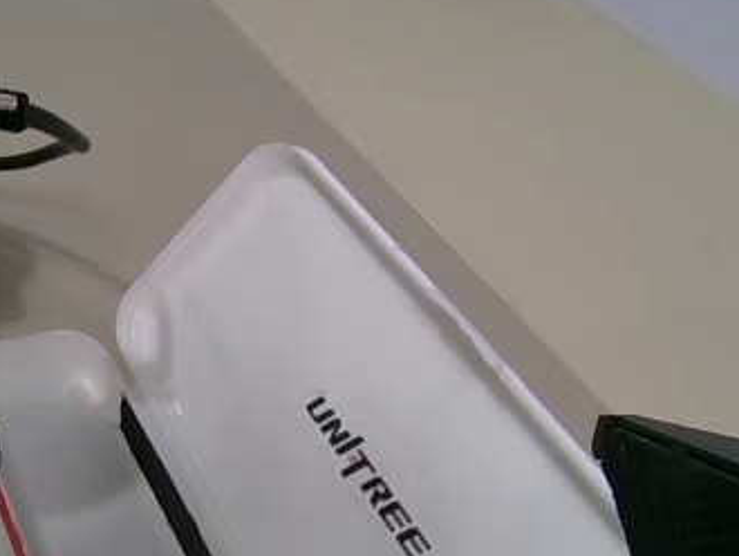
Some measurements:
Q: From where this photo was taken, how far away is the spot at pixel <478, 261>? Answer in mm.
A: 430 mm
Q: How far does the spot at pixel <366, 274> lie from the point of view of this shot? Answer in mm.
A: 222 mm
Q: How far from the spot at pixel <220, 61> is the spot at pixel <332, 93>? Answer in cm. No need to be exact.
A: 7 cm
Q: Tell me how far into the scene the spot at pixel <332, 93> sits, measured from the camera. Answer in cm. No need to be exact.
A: 53 cm
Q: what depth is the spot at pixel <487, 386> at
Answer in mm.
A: 197 mm
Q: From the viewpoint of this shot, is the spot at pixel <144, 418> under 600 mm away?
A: Yes
